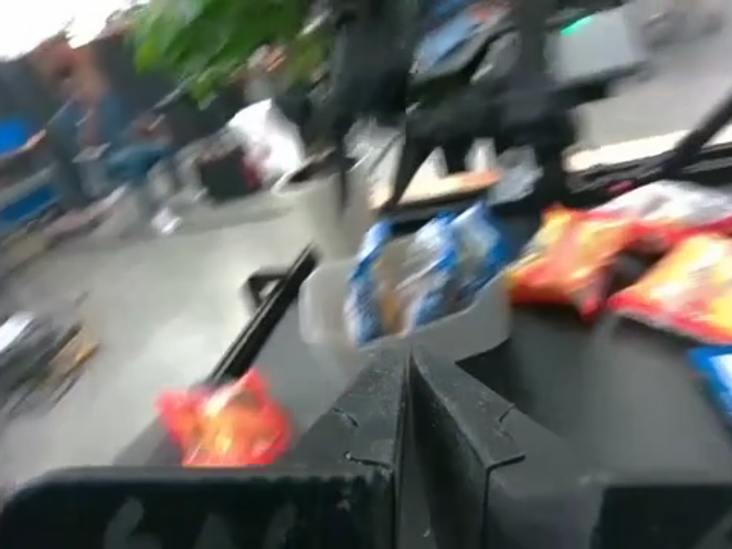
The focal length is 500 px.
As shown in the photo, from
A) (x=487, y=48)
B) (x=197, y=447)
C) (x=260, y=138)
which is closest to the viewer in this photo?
(x=197, y=447)

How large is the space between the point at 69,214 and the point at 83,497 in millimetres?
5058

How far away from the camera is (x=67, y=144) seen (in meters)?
4.140

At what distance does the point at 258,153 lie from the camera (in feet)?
12.743

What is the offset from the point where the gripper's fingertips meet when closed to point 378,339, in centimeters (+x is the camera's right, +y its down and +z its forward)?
(0.3, 4.0, 34.8)

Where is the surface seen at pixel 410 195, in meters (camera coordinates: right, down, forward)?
(0.075, -0.132, 0.837)

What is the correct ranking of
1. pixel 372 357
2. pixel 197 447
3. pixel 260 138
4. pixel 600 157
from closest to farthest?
pixel 197 447 < pixel 372 357 < pixel 600 157 < pixel 260 138

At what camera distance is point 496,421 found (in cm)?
6.9

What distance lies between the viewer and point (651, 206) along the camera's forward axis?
535 millimetres

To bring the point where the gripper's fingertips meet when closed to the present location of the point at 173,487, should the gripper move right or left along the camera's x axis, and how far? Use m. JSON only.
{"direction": "left", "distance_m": 0.023}

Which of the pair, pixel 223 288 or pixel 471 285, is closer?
pixel 471 285

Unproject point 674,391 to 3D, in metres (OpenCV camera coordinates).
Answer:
(0.238, 0.090, 0.380)

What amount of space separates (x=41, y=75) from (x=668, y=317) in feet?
15.793

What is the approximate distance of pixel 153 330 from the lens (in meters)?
2.608

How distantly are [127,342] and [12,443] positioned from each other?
0.665 metres

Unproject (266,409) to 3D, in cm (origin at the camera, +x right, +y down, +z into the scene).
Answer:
(-8.0, 10.8, 39.3)

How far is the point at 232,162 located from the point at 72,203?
1.637 meters

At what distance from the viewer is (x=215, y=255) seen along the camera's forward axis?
3.215m

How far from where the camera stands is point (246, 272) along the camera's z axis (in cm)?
283.5

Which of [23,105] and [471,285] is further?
[23,105]

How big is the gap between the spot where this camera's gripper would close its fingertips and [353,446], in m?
0.049

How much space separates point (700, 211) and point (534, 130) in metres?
0.218

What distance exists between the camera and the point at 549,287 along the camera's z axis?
0.489m

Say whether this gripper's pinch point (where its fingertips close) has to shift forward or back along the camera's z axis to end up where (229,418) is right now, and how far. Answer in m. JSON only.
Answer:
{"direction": "forward", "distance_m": 0.276}

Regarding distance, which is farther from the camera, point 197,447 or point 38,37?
point 38,37

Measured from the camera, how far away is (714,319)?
1.288 ft

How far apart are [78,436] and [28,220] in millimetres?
2787
